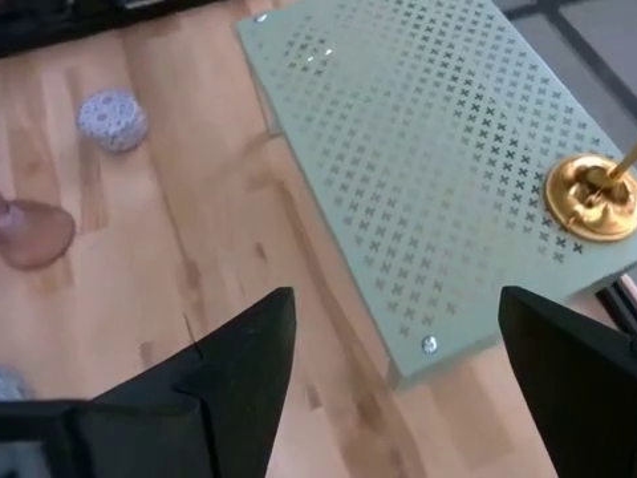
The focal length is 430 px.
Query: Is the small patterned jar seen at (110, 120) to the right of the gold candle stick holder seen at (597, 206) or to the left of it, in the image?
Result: Left
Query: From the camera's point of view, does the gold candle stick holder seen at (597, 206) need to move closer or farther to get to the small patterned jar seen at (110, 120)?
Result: Farther
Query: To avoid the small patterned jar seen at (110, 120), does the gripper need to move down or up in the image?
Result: Down
